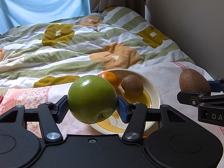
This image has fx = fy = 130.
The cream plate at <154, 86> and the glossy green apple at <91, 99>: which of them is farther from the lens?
The cream plate.
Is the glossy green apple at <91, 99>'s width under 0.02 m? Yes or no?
No.
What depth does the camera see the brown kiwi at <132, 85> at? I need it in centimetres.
32.2 cm.
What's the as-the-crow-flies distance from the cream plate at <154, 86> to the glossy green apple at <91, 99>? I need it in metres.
0.264 m.
